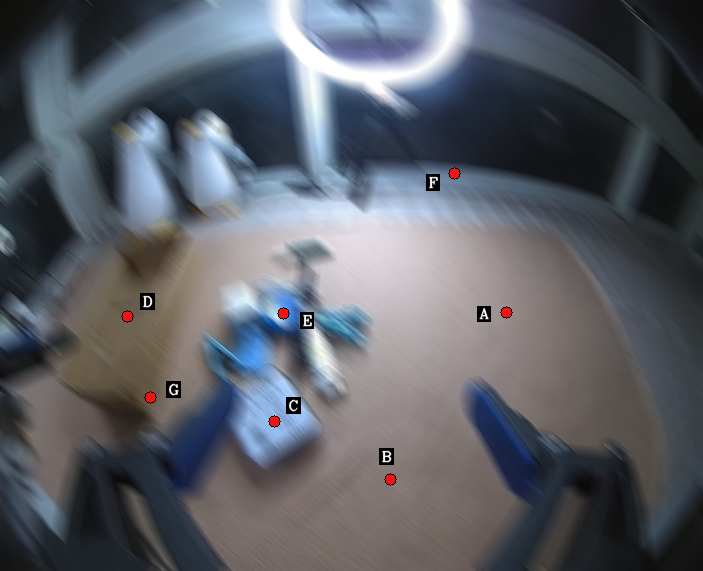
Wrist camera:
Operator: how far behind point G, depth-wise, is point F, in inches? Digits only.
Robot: 11.9
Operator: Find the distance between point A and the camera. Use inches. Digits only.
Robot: 11.6
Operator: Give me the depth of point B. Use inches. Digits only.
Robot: 7.6
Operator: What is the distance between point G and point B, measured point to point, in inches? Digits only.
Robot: 10.0
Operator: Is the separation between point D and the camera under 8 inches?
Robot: No.
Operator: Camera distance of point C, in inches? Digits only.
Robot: 8.1
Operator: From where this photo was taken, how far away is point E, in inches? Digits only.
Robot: 11.4
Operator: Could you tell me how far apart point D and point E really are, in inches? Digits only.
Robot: 10.9
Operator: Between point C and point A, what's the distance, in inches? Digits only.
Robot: 11.2
